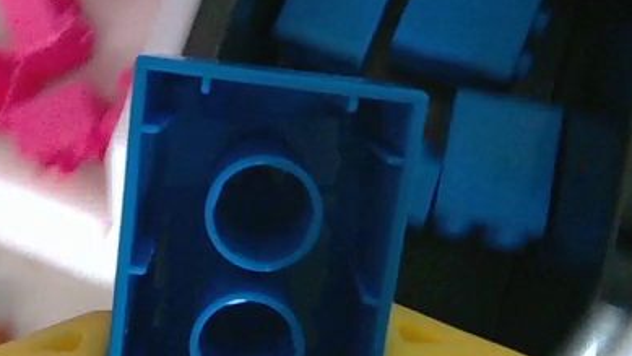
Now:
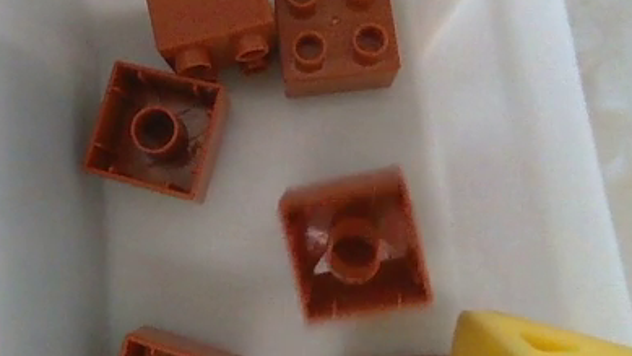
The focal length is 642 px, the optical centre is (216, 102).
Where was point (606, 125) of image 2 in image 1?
out of view
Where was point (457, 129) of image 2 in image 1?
out of view
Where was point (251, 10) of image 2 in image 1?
out of view
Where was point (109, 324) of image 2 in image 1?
hidden
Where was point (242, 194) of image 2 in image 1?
out of view
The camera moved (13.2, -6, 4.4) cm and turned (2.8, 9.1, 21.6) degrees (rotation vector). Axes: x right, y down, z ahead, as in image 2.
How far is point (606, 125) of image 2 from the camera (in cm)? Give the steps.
In image 1: out of view, so can't triangulate
Depth by eye ~ 18.1 cm
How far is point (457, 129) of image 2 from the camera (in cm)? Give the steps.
In image 1: out of view, so can't triangulate
Depth by eye ~ 15.9 cm
